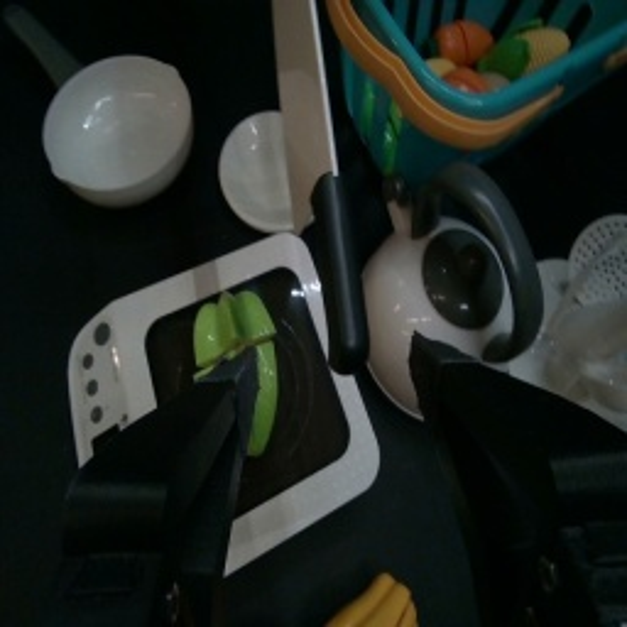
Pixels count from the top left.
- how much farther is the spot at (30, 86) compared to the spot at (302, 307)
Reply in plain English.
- In this image, the spot at (30, 86) is behind the spot at (302, 307) by roughly 3.4 inches.
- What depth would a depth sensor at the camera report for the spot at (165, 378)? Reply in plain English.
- The spot at (165, 378) is at a depth of 11.2 inches.
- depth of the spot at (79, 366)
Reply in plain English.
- In this image, the depth of the spot at (79, 366) is roughly 11.6 inches.
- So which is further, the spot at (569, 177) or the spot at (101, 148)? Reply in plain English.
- Seen from the camera, of the spot at (569, 177) and the spot at (101, 148) the further one is the spot at (569, 177).
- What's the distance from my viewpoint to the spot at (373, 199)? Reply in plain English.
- Relative to the camera, the spot at (373, 199) sits at a depth of 15.1 inches.
